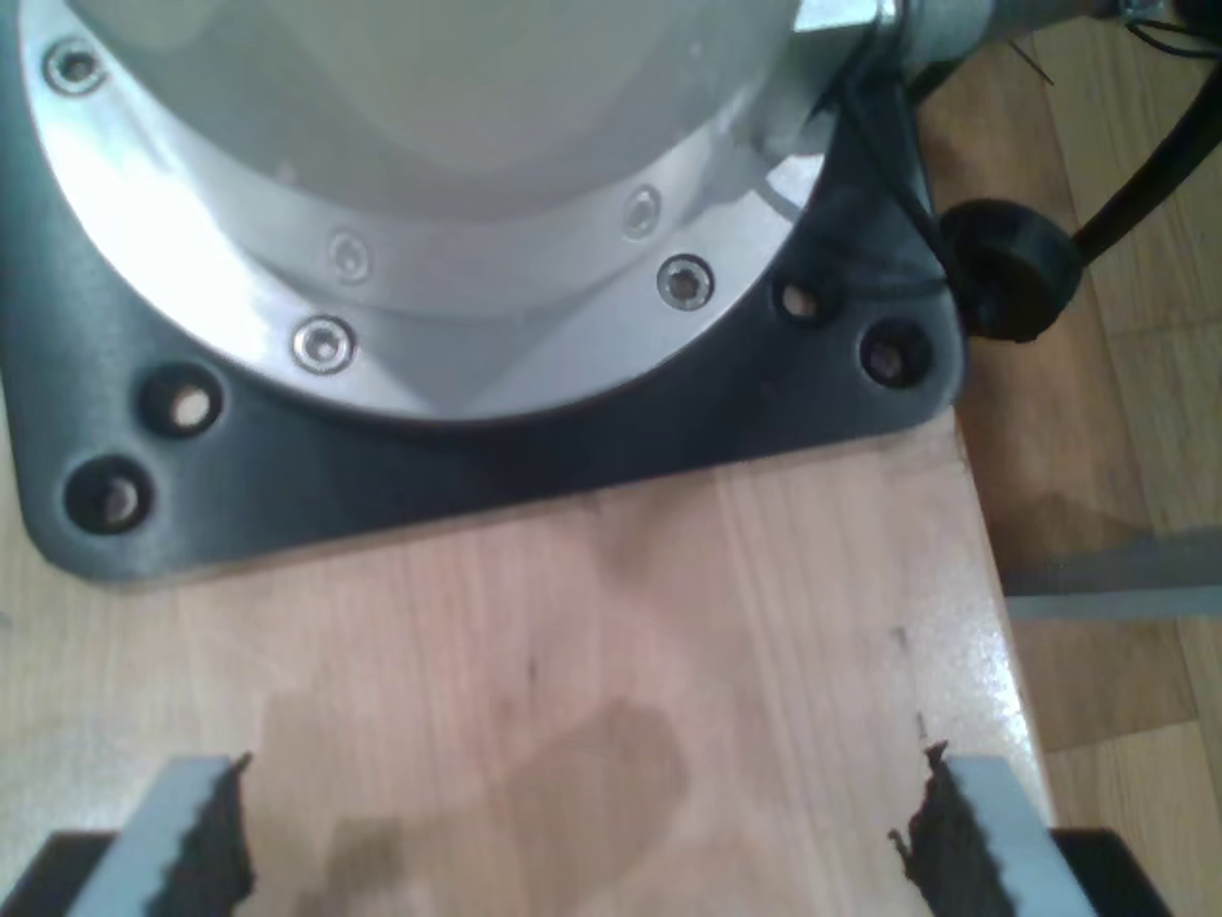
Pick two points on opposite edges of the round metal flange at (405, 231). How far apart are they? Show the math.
Actual span ≈ 10.0 cm
Edges: (63, 189), (761, 275)
Apparent span = √((761 - 63)² + (275 - 189)²) = 703 px
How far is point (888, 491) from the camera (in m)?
0.193
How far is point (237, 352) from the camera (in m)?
0.162
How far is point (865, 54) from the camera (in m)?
0.141
